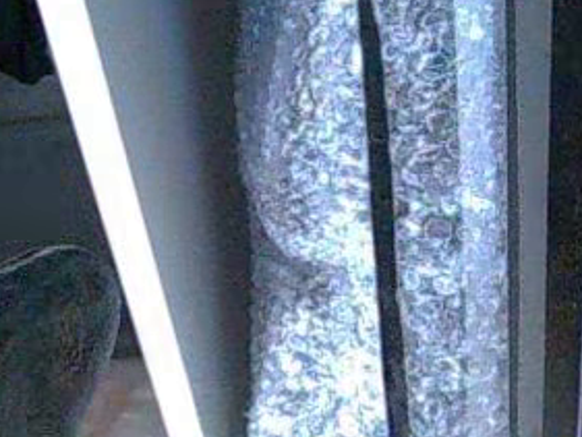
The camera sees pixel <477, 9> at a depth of 27.0 cm.
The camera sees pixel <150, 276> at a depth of 38.4 cm.
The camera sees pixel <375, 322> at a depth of 33.5 cm.
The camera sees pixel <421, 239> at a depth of 30.6 cm.
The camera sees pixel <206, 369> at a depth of 43.4 cm.
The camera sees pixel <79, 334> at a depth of 9.0 cm.
